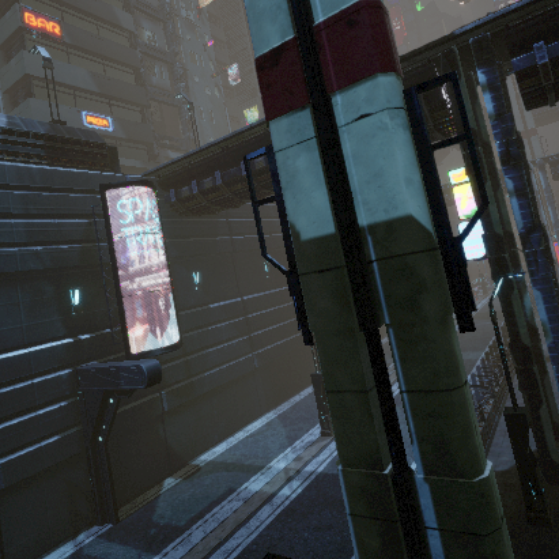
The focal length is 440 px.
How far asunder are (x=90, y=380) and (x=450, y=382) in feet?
38.9

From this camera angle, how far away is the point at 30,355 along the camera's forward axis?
13.5 m

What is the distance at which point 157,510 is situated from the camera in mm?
14881

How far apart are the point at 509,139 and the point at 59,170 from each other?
1441 cm

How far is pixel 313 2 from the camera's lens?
615cm

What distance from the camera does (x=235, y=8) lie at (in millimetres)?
47743

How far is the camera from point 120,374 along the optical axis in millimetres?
13346

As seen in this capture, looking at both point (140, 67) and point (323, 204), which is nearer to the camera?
point (323, 204)

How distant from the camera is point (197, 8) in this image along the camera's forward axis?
4286 cm

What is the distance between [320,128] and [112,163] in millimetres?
13686

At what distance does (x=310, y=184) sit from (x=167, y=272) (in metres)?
12.5

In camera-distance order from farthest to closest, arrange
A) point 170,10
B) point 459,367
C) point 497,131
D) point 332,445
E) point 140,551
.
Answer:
point 170,10 > point 332,445 > point 140,551 > point 497,131 > point 459,367

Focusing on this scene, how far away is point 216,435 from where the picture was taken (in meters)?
19.9

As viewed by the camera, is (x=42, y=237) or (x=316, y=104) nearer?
(x=316, y=104)

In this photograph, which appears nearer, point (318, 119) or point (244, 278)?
point (318, 119)

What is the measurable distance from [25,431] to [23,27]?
23.7m

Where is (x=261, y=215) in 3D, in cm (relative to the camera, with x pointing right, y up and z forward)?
(-104, 380, 2488)

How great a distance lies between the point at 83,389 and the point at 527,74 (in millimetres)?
16052

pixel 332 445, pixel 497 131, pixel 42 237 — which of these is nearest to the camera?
pixel 497 131

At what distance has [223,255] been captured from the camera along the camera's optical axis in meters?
22.0

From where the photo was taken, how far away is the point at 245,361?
2185cm

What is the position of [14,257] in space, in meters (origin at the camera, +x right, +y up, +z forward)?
(-8.31, 0.74, 13.43)

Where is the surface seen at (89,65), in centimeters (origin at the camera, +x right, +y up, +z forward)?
(-1310, 1472, 2814)
